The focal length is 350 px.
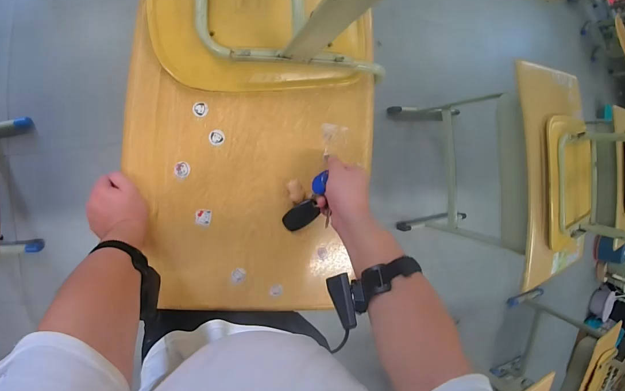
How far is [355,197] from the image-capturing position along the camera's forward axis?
1.592 ft

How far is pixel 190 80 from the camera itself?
48.7 cm

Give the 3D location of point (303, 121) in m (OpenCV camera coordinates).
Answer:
(-0.012, -0.120, 0.570)

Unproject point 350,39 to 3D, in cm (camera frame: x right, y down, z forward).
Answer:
(7.6, -26.8, 57.2)

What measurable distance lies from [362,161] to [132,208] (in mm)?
377

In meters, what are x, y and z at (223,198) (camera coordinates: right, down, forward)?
(-0.137, 0.004, 0.530)

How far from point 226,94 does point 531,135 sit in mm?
761

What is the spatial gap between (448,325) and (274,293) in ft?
1.006

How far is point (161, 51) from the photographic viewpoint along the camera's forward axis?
1.506ft

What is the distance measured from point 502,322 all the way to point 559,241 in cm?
162.7

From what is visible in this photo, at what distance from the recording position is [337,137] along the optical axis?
58.5 centimetres

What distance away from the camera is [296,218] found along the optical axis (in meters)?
0.562

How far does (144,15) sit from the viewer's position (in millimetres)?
445

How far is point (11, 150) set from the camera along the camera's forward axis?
97.8 cm

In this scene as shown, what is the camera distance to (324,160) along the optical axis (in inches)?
22.89

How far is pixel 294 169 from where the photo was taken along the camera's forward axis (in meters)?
0.568
